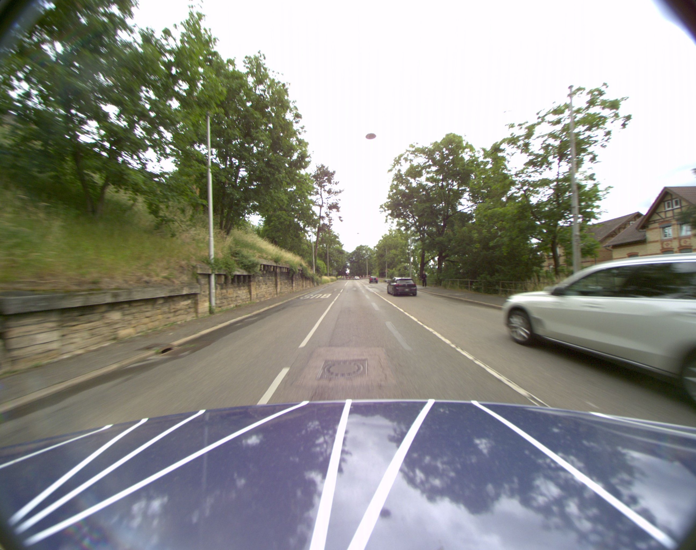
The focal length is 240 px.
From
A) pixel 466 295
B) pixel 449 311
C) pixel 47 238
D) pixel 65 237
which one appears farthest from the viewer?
pixel 466 295

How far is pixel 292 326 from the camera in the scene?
850 cm

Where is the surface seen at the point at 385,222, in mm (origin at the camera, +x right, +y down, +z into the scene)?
(5829, -8843, 39405)

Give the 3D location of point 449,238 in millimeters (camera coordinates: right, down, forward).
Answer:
(9920, -3864, 24305)

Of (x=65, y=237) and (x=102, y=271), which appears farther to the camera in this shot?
(x=65, y=237)

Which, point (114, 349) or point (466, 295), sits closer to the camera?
point (114, 349)

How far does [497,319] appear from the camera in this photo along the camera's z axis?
31.4 feet

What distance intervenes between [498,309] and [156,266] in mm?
13815

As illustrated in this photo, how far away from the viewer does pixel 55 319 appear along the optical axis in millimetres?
4772

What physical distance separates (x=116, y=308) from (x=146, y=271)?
1907 mm

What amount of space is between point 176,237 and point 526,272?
18.7 meters

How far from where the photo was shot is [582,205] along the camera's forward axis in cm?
1143

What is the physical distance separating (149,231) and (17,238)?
5286 mm

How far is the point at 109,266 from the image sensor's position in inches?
249

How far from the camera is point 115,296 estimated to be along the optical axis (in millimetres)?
5932

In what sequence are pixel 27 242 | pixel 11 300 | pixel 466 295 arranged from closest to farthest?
pixel 11 300 → pixel 27 242 → pixel 466 295

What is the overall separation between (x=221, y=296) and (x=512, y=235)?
17143 mm

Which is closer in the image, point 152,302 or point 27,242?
point 27,242

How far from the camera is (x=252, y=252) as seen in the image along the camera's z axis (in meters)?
16.6

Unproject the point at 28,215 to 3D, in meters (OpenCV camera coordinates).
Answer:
(-8.90, -1.73, 6.78)

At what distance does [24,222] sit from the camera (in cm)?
625

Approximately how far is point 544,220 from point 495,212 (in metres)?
2.45

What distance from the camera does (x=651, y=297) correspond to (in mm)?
2978
